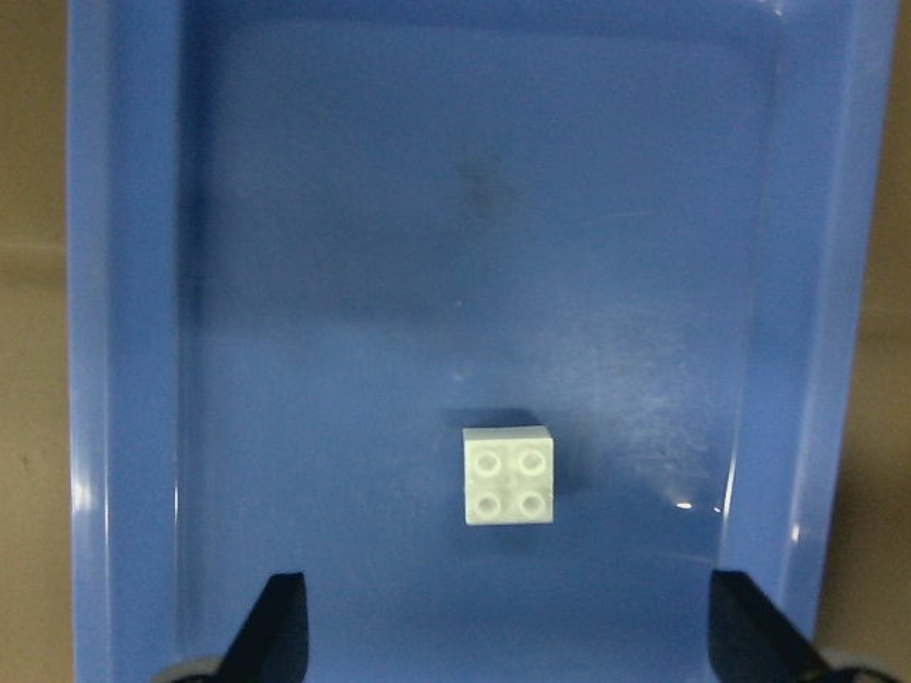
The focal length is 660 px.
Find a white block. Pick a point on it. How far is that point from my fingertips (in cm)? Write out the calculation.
Where the fingertips would meet: pixel (510, 580), depth ≈ 16.0 cm
White block: pixel (507, 458), depth ≈ 26.8 cm
Forward = object depth - fingertip depth = 26.8 - 16.0 = 10.8 cm
Right of the fingertips ≈ 0.7 cm
Down from the fingertips ≈ -1.1 cm
Straight-line distance = √(forward² + right² + down²) = √(10.8² + 0.7² + (-1.1)²) = 10.9 cm
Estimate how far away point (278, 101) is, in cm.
27.5
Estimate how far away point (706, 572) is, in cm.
30.3
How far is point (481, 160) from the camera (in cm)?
28.0
